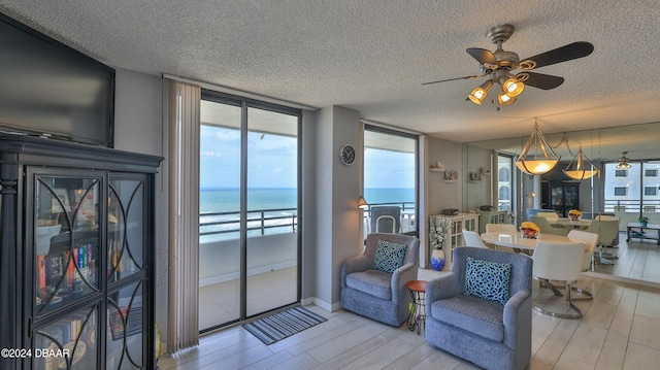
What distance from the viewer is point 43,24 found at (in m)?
1.82

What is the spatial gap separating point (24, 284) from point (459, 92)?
143 inches

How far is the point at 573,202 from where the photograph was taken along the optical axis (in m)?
5.20

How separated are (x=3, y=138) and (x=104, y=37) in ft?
3.75

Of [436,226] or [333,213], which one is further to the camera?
[436,226]

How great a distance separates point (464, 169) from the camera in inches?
255

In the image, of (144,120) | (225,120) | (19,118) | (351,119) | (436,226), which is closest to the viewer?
(19,118)

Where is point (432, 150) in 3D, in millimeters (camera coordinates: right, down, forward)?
(2092, -694, 5836)

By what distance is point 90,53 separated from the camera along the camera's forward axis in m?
2.21

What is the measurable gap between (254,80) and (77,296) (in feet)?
7.06

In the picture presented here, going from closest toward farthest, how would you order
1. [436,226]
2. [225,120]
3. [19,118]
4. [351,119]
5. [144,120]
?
[19,118] → [144,120] → [225,120] → [351,119] → [436,226]

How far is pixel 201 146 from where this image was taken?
9.95 feet

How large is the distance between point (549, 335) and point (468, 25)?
3.16 m

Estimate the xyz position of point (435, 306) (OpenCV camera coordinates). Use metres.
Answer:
(0.99, 1.14, 2.69)

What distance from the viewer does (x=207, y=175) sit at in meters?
3.08

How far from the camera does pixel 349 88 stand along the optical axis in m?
3.01

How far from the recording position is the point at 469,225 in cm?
591

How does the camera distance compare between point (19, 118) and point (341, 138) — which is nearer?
point (19, 118)

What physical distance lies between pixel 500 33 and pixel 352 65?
108 cm

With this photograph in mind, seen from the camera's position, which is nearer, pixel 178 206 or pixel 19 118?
pixel 19 118

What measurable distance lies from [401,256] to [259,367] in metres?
1.97

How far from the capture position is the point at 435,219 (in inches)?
220

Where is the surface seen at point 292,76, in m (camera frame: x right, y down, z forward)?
(-0.36, -1.02, 2.70)
